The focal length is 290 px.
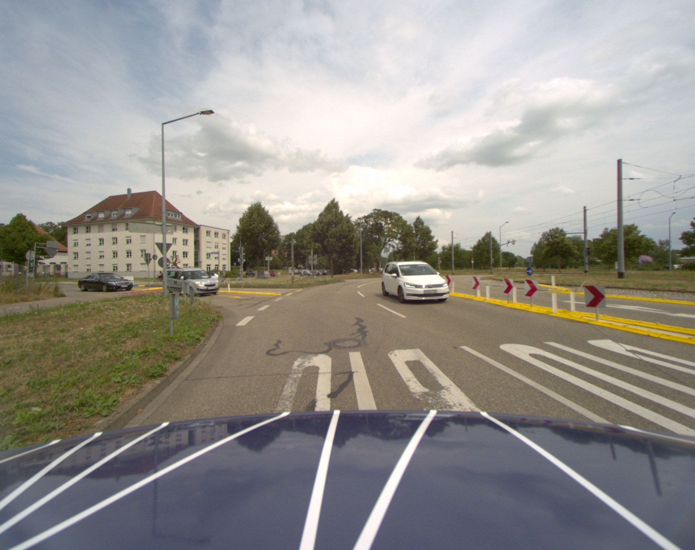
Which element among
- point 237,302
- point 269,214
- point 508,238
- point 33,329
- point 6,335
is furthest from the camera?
point 508,238

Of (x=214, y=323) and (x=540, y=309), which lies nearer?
(x=214, y=323)

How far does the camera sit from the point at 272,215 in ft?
140

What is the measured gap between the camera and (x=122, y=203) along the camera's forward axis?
193 ft

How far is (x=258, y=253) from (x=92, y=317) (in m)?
35.4

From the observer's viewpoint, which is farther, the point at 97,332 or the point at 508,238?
the point at 508,238

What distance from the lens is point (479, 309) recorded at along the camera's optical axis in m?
9.25

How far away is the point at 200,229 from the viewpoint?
65683 mm

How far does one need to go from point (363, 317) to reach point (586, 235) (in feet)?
138

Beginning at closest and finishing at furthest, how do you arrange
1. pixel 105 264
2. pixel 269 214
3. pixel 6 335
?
pixel 6 335
pixel 269 214
pixel 105 264

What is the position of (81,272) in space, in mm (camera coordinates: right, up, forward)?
(-56454, 590, 58355)

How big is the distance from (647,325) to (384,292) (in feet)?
30.0

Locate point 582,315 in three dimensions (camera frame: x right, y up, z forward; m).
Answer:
(5.99, -1.02, 7.55)

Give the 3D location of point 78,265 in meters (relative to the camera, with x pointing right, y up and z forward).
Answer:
(-57.66, 2.04, 58.75)

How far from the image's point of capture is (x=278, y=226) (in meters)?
43.3

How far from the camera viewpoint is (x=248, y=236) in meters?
43.1

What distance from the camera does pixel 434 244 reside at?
5377 centimetres

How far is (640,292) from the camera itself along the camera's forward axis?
11.3m

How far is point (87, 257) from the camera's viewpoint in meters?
57.9

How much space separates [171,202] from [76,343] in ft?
217

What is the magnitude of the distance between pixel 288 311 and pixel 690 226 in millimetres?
72736

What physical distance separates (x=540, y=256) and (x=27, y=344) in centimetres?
7876

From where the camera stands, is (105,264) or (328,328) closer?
(328,328)
